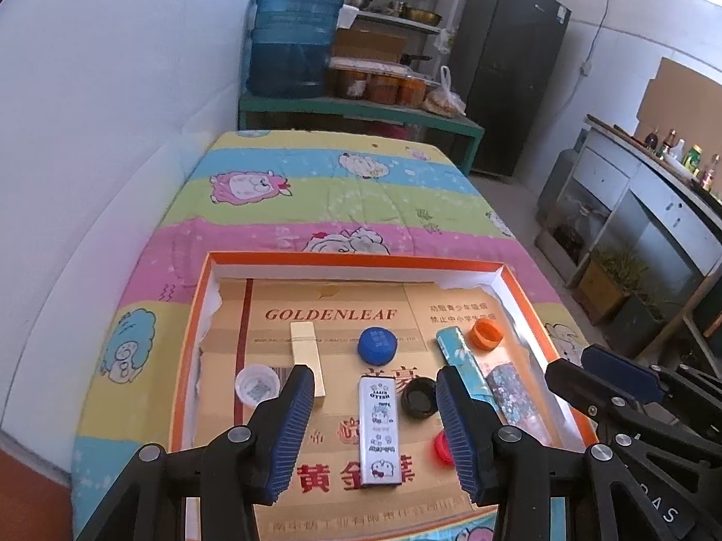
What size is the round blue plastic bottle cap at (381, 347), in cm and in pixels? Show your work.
Actual size: about 2.9 cm
Edge pixels: (358, 340), (395, 352)
Size in pixels = sqrt((395 - 358)^2 + (352 - 340)^2) = 39 px
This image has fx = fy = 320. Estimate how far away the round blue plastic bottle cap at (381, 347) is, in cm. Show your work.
Distance from the camera = focal length * actual size / size in pixels = 320 * 2.9 / 39 = 23.8 cm
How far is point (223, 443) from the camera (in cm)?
7.0
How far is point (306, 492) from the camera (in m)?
0.166
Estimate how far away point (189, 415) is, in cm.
17.3
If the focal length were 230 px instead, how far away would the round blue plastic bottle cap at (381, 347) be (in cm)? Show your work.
Distance from the camera = focal length * actual size / size in pixels = 230 * 2.9 / 39 = 17.1 cm
